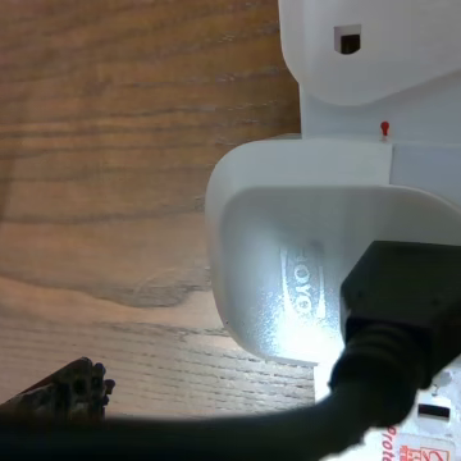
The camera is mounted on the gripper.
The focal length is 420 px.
Operator question: is the white adapter at 432,159 to the gripper's left in this view? Answer: No.
Please tell me the depth of the white adapter at 432,159 as seen from the camera. Answer: Roughly 7 cm.
